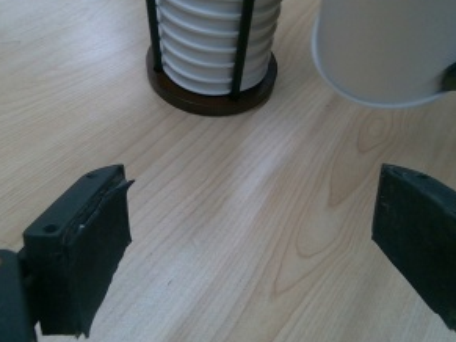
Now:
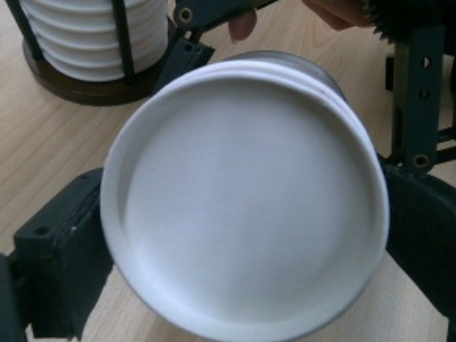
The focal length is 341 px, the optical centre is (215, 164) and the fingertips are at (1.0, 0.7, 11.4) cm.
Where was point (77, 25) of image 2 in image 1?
[201, 45]
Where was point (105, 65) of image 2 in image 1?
[216, 80]
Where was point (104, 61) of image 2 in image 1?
[215, 77]
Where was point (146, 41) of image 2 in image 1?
[255, 65]
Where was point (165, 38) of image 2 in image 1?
[267, 65]
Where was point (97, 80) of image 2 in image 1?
[206, 93]
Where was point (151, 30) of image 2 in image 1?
[260, 58]
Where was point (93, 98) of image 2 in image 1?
[200, 107]
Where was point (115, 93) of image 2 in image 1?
[219, 105]
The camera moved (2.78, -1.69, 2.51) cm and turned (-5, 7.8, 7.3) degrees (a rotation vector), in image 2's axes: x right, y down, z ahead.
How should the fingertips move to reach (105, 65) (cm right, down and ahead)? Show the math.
Same point in image 1: (216, 80)
Lens distortion: small
Without the rotation = (216, 80) rotated by (5, -7.8, -7.3) degrees = (156, 50)
Shift in x = 156 - 105 = 51 px
Pixels from centre = 156 - 215 = -59 px
Depth = (focal length · move right - pixels from centre · move ahead) / shift = (341 · 2.78 - (-59) · 2.51) / 51 = (947.98 - (-148.09)) / 51 = 1096.07 / 51 = 21.5 cm
Right of the camera = (x - centre x) · depth / focal length = (105 - 215) · 21.5 / 341 = -6.9 cm
Down from the camera = (y - centre y) · depth / focal length = (65 - 164) · 21.5 / 341 = -6.2 cm
From the fingertips = (right, down, depth) - fingertips = (-6.9, -6.2, 21.5) - (1.0, 0.7, 11.4) = (-7.9, -6.9, 10.1) cm
Would closing now pinch that exact spot? no
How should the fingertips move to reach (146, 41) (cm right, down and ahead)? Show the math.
Same point in image 1: (255, 65)
Lens distortion: small
Without the rotation = (255, 65) rotated by (5, -7.8, -7.3) degrees = (194, 31)
Shift in x = 194 - 146 = 48 px
Pixels from centre = 194 - 215 = -21 px
Depth = (focal length · move right - pixels from centre · move ahead) / shift = (341 · 2.78 - (-21) · 2.51) / 48 = (947.98 - (-52.71)) / 48 = 1000.69 / 48 = 20.8 cm
Right of the camera = (x - centre x) · depth / focal length = (146 - 215) · 20.8 / 341 = -4.2 cm
Down from the camera = (y - centre y) · depth / focal length = (41 - 164) · 20.8 / 341 = -7.5 cm
From the fingertips = (right, down, depth) - fingertips = (-4.2, -7.5, 20.8) - (1.0, 0.7, 11.4) = (-5.2, -8.2, 9.4) cm
Would closing now pinch that exact spot? no
